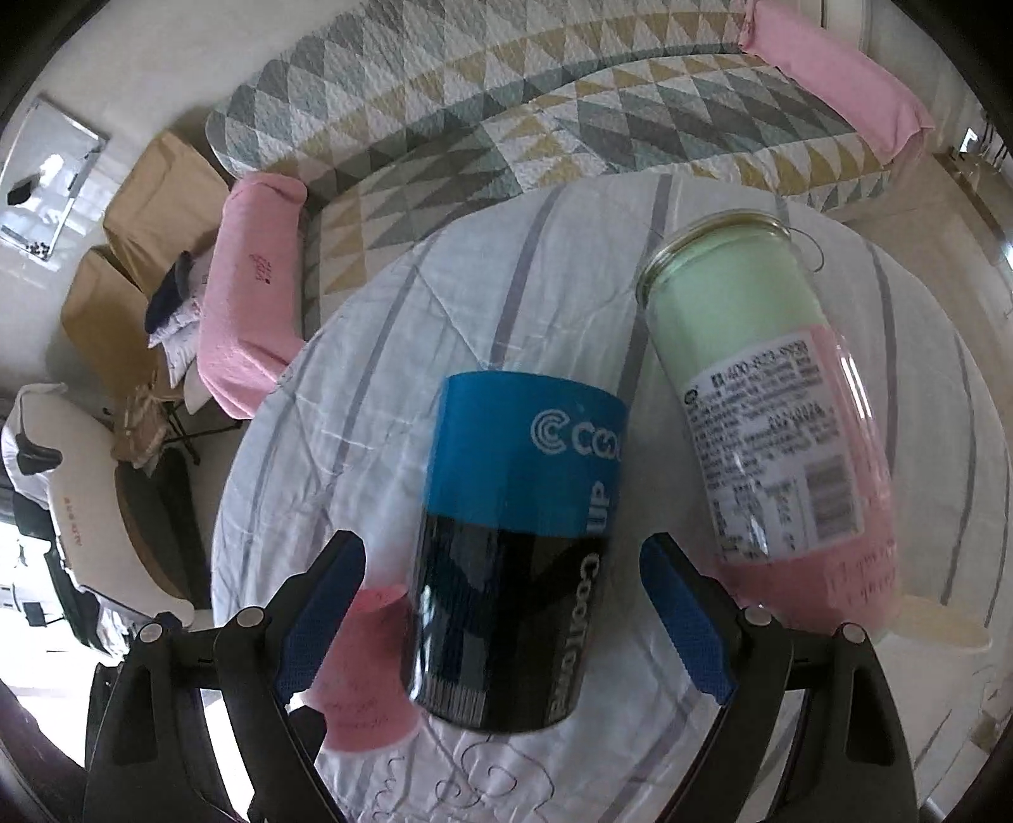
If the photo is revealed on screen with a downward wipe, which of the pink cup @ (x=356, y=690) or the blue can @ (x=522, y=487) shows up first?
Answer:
The blue can
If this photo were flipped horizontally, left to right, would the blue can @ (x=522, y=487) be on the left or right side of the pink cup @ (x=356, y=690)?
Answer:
Left
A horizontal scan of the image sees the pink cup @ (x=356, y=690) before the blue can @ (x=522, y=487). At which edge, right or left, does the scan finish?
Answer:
Right
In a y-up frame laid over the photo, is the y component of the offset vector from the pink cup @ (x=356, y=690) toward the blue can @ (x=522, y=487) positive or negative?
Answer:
Positive
